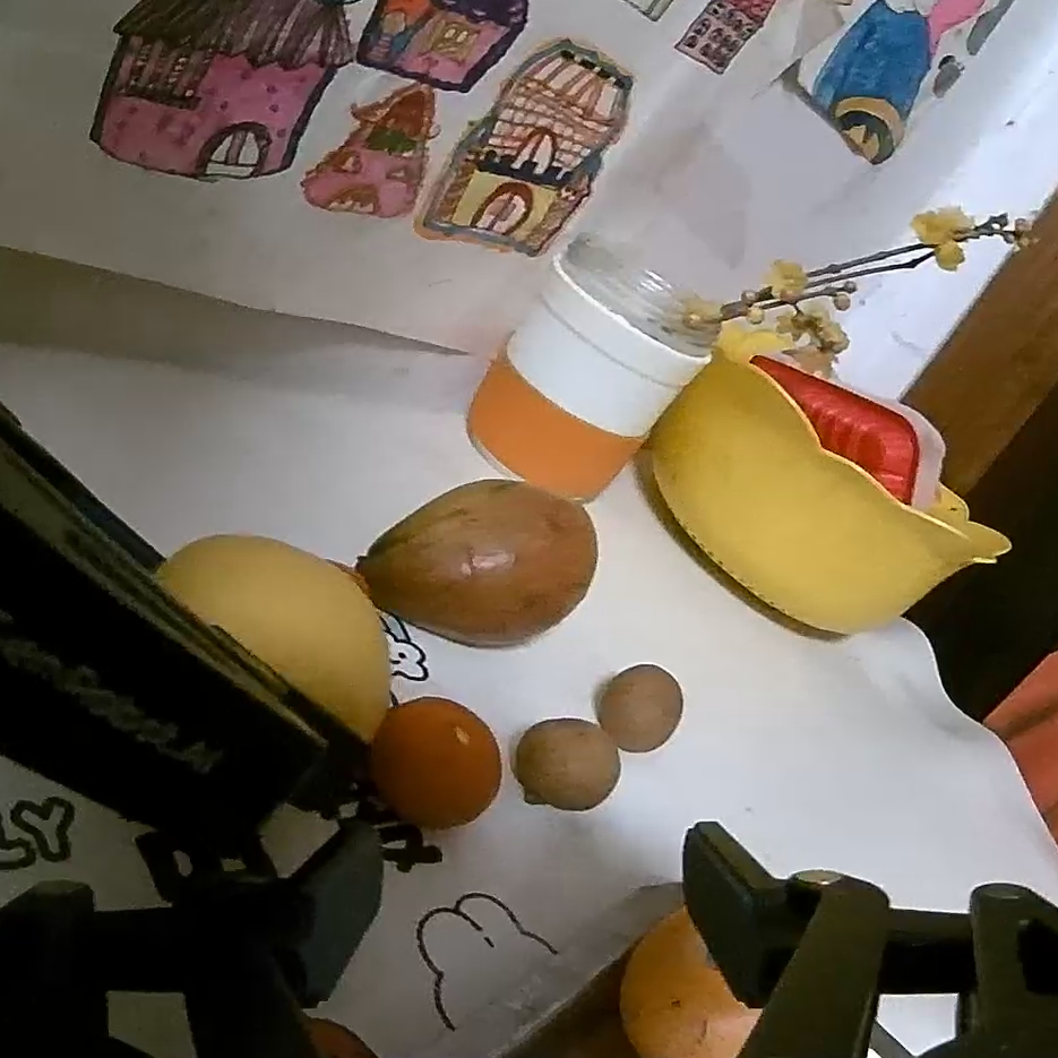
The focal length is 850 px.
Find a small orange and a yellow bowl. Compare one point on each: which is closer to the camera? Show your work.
Small orange: pixel (433, 758), depth ~ 19.9 cm
Yellow bowl: pixel (785, 514), depth ~ 37.7 cm
Comparison: 19.9 < 37.7
Closer to the camera: small orange
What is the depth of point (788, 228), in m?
0.439
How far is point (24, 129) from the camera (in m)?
0.194
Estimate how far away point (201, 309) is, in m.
0.290
